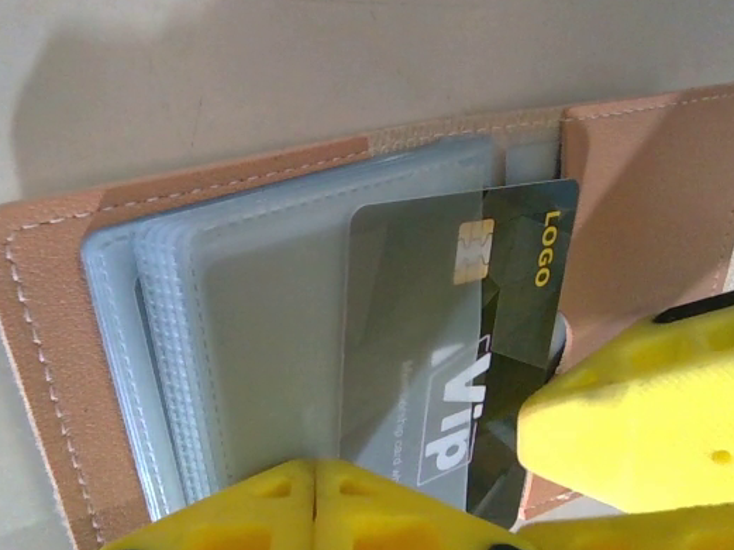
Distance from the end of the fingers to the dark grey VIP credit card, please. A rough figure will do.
4 cm
